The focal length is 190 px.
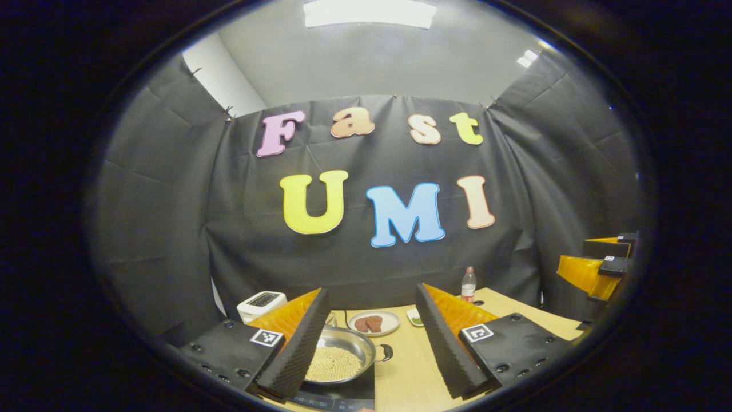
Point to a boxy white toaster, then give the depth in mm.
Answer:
(261,302), 525 mm

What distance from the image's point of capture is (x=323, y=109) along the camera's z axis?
0.98 meters

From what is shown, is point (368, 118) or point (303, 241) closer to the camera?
point (303, 241)

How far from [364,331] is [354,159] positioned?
91.9 cm

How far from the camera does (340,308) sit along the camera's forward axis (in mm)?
802

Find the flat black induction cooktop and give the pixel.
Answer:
(343, 394)

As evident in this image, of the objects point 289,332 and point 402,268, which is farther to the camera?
point 402,268

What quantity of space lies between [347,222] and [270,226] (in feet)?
1.32

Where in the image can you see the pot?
[340,360]

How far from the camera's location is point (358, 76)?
1715mm

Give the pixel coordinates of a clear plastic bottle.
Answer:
(468,284)

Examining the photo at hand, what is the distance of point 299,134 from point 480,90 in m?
2.45

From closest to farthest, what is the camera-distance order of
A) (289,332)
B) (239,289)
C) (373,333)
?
1. (289,332)
2. (373,333)
3. (239,289)

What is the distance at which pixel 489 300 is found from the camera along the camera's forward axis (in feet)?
2.07

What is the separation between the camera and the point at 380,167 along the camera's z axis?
92.4cm

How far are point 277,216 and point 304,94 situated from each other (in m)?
2.12

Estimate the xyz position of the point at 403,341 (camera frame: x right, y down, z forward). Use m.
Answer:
(0.132, 0.545, 0.481)

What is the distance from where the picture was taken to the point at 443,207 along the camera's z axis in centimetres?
89.0

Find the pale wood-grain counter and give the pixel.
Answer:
(406, 372)

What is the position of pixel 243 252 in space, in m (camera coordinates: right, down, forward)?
(-0.650, 0.263, 0.787)

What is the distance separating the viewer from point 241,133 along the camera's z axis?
91.9 cm

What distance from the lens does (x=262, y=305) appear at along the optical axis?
50.9cm

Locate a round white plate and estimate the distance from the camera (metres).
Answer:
(374, 324), 0.618 metres
